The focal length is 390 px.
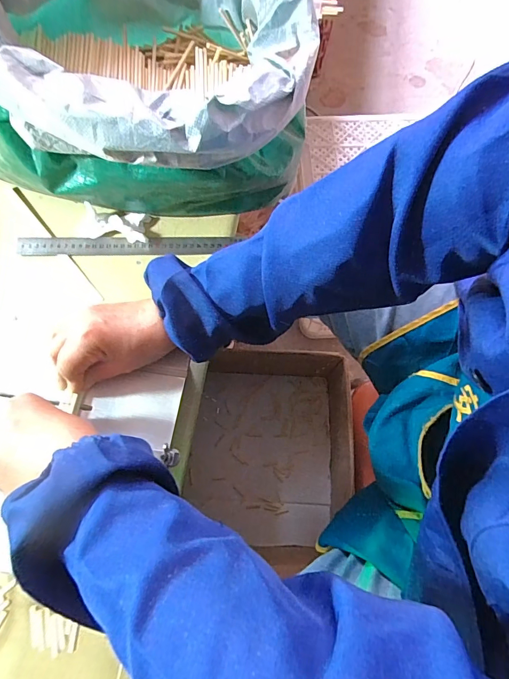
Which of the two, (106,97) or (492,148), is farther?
(106,97)

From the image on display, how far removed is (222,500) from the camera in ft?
2.616

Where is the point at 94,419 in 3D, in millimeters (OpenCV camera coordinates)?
(-161, 81, 407)

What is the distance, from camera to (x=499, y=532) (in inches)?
8.23

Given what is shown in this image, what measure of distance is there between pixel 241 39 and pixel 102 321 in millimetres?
420

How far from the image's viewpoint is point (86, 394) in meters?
0.411

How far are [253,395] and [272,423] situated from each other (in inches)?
2.83

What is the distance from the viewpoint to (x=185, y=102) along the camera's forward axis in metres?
0.387

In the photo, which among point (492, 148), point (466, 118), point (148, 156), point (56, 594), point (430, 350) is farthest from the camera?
point (430, 350)

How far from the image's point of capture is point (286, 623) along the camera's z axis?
0.645 feet

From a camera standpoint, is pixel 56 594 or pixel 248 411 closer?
pixel 56 594

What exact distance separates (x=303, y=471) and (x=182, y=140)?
2.154ft

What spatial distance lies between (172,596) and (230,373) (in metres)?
0.658

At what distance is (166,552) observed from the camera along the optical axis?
224mm

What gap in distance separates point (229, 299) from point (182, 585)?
0.218 meters

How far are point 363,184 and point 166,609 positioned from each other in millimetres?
280

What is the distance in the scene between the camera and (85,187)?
0.508 meters

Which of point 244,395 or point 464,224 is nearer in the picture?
point 464,224

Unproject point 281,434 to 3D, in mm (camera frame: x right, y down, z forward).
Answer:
(61, 202, 835)

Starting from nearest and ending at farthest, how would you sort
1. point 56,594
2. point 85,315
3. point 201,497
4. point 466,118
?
point 466,118 → point 56,594 → point 85,315 → point 201,497

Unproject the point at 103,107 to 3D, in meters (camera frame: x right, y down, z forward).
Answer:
(-0.148, -0.229, 0.385)

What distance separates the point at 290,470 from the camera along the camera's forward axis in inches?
32.04

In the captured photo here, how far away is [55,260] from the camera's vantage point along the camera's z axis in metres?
0.556
